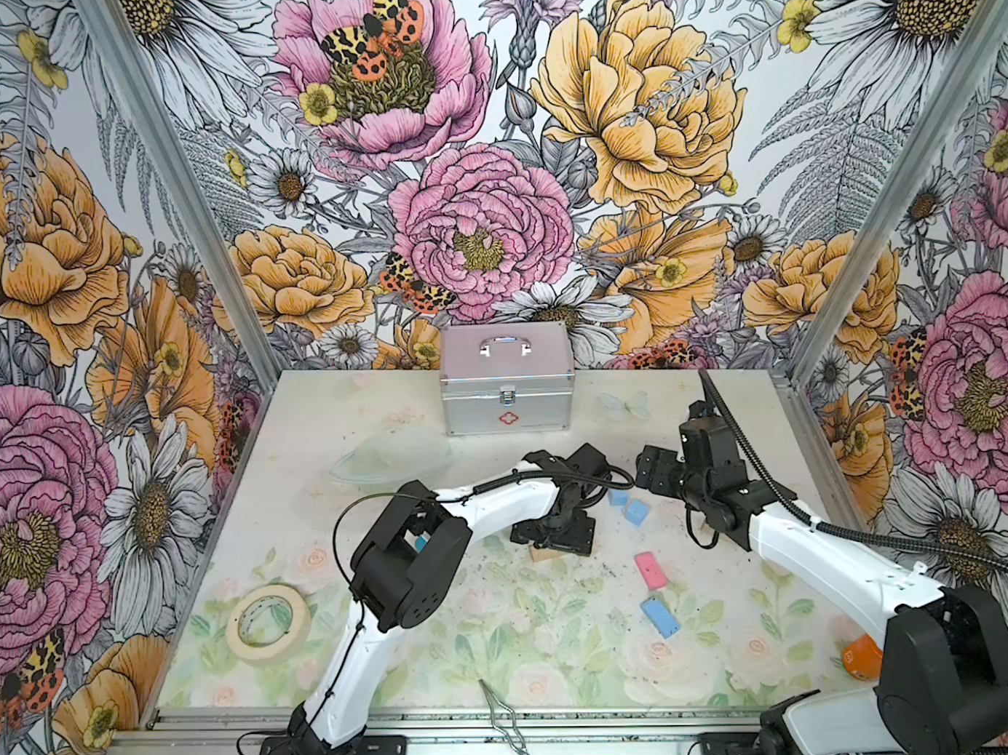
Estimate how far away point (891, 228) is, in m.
0.974
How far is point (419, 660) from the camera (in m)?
0.846
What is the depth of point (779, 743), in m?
0.665
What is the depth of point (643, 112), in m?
0.861
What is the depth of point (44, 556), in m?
0.660
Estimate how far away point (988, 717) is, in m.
0.439
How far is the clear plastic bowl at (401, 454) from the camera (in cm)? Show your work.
Edges: (341, 454), (461, 454)
Physical size ~ 23.6 cm
Size in pixels = 461 - 341 = 120 px
Focal length ~ 550 px
Depth = focal length * physical size / size in pixels = 550 * 23.6 / 120 = 108.2 cm
